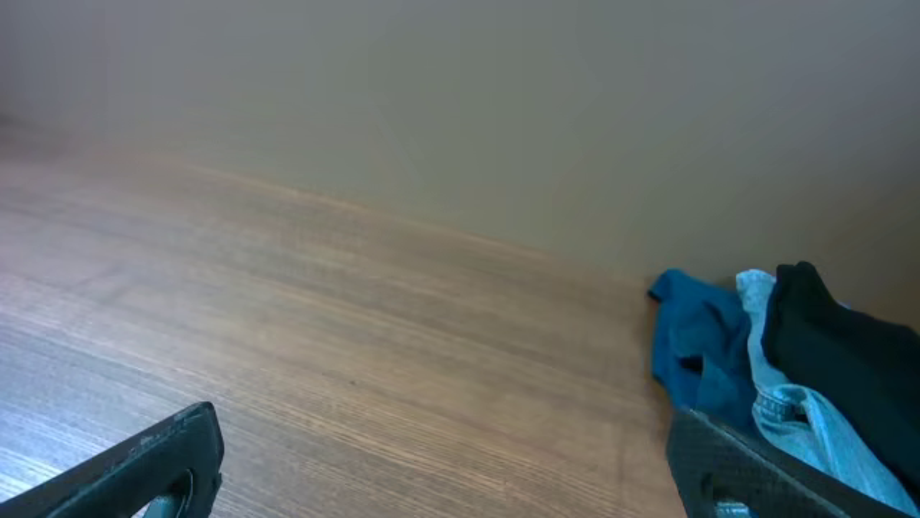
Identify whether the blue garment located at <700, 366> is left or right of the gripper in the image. Right.
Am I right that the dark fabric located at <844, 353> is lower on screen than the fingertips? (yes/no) No.
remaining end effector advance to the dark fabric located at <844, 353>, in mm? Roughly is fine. Approx. 250 millimeters.
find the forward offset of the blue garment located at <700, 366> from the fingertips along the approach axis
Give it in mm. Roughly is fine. Approx. 251 millimeters.
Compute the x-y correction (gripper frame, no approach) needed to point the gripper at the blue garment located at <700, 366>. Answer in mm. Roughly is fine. Right by 207 millimeters and down by 177 millimeters.
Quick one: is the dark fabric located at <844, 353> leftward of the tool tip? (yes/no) No.
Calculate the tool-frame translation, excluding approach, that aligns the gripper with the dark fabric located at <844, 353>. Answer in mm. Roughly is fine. Right by 325 millimeters and down by 163 millimeters.
